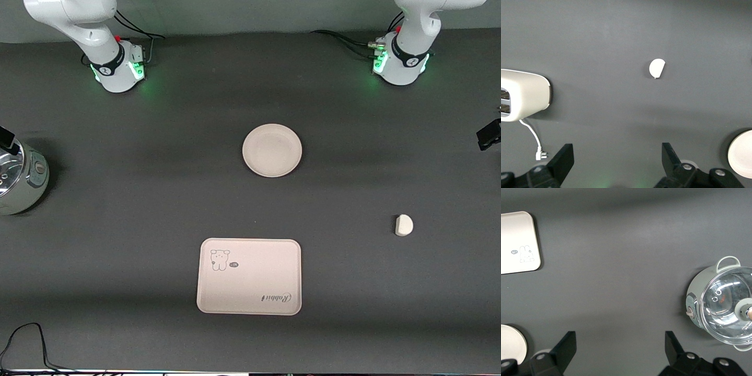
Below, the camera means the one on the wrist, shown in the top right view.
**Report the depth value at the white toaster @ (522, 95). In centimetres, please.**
About 42.0 centimetres from the camera.

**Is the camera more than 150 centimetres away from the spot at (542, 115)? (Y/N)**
N

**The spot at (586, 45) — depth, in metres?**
About 0.534 metres.

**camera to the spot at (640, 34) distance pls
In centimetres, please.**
Roughly 51.2 centimetres.

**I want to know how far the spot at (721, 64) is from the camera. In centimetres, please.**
Looks like 51.1 centimetres.

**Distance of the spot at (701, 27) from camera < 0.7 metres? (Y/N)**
Y

